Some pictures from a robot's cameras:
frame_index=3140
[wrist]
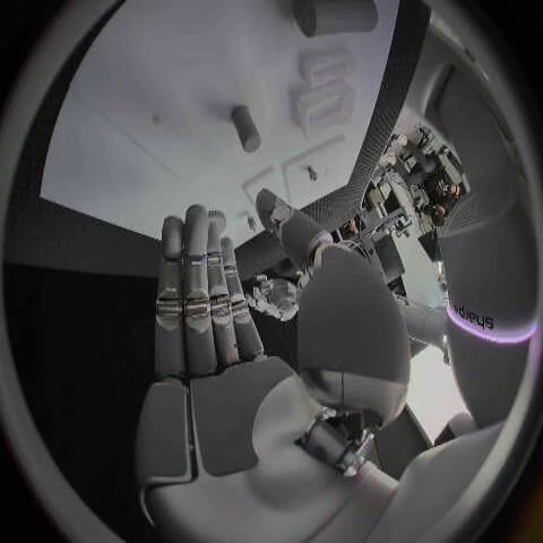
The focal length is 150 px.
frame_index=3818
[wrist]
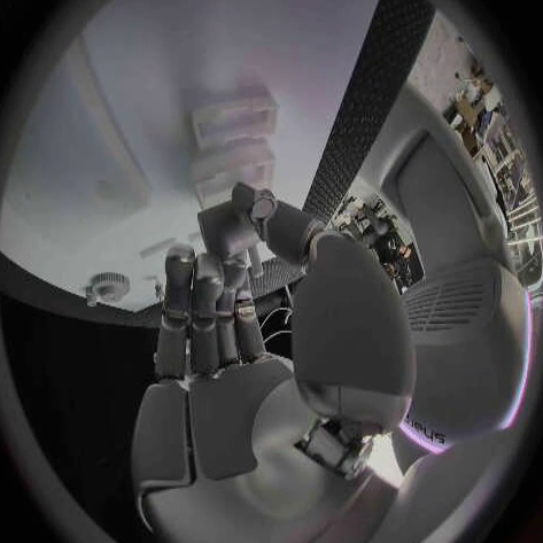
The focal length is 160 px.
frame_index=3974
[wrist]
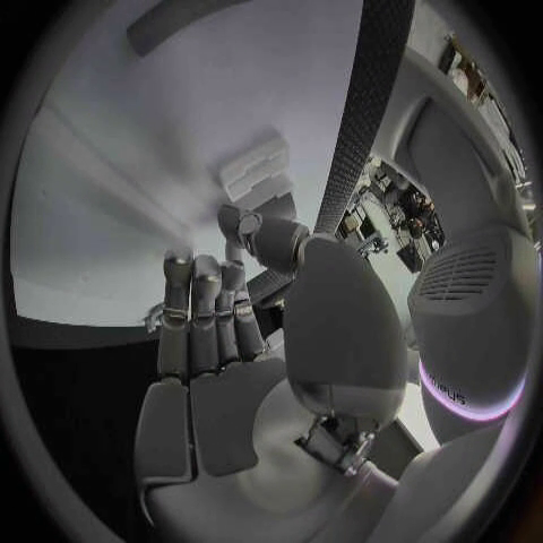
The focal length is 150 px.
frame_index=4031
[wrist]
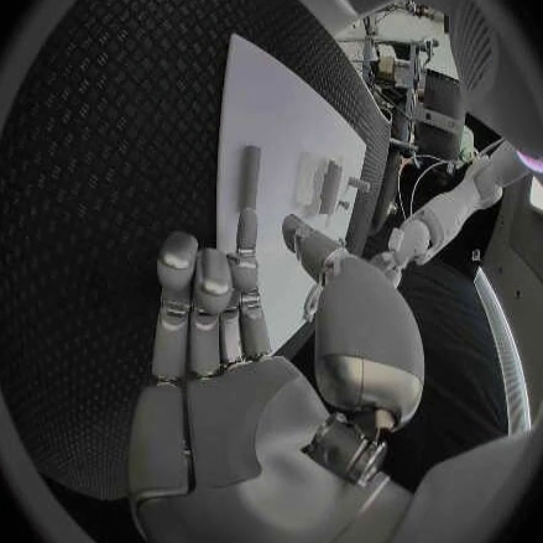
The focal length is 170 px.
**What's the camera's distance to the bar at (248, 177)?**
5.3 in.

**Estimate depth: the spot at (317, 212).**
10.0 in.

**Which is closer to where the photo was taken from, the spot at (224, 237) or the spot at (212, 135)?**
The spot at (212, 135).

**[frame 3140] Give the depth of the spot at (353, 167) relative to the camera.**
11.1 in.

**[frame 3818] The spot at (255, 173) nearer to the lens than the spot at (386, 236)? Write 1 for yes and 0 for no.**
1

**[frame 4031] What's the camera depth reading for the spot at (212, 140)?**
4.3 in.

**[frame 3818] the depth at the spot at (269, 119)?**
3.5 in.

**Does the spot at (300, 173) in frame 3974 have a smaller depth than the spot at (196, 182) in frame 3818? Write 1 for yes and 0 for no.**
0

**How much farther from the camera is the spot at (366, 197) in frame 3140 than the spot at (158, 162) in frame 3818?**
40.3 in.

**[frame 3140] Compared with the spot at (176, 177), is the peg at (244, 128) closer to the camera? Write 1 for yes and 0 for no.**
1

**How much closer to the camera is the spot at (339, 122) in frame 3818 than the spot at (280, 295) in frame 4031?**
6.1 in.

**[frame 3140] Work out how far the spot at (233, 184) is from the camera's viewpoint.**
8.2 in.

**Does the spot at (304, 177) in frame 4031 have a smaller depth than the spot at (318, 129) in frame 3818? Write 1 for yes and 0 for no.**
0

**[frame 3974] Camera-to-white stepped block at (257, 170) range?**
4.5 in.

